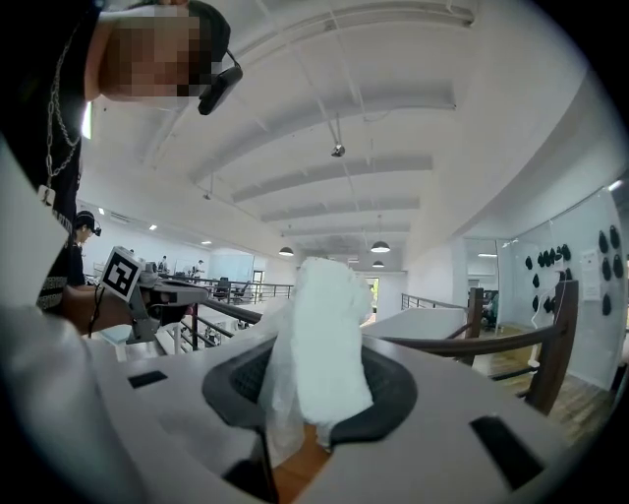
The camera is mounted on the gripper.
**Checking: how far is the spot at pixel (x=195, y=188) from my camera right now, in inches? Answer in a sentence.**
In this image, the depth of the spot at pixel (x=195, y=188) is roughly 131.1 in.

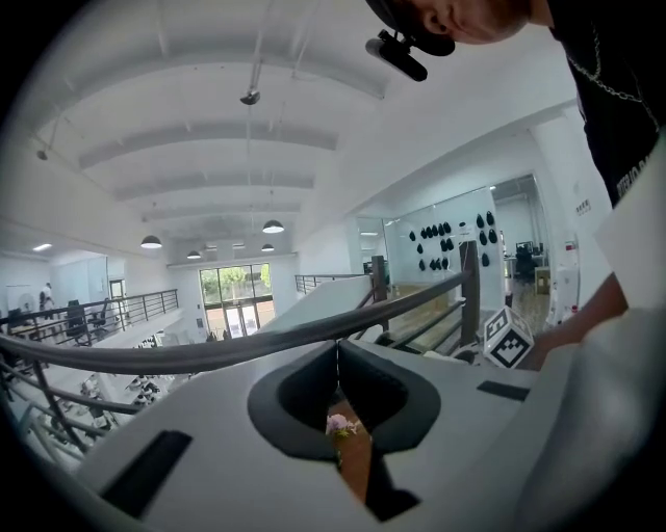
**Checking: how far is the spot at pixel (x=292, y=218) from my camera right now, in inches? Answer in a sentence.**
In this image, the depth of the spot at pixel (x=292, y=218) is roughly 236.8 in.

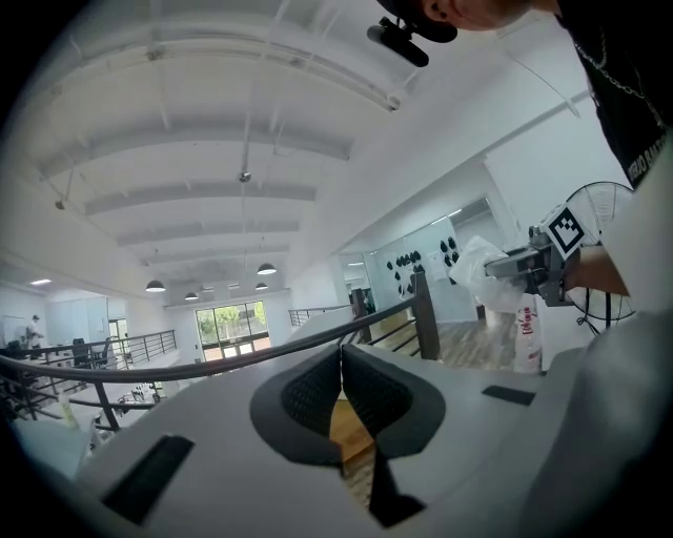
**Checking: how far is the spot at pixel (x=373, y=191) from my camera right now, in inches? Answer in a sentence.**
In this image, the depth of the spot at pixel (x=373, y=191) is roughly 84.0 in.

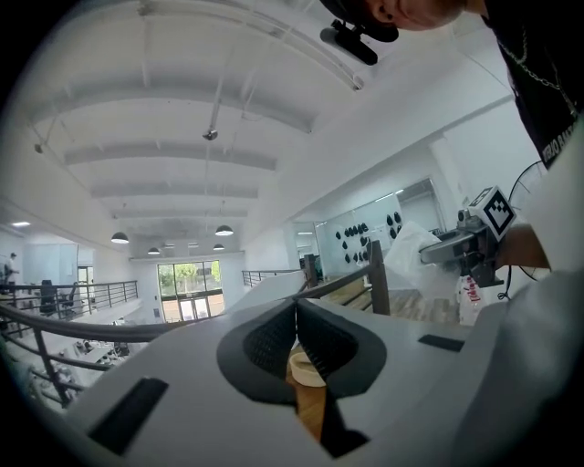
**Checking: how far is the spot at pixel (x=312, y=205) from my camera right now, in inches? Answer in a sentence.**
In this image, the depth of the spot at pixel (x=312, y=205) is roughly 98.2 in.

